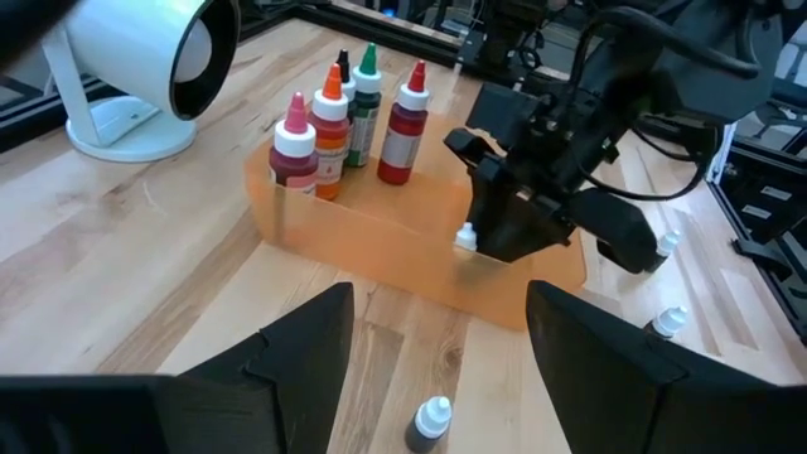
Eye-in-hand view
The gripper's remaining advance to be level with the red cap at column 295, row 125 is one hundred seventy-seven millimetres.
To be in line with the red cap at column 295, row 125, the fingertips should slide eighty-three millimetres to the left.
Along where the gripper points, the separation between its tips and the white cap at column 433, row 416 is seventy millimetres.
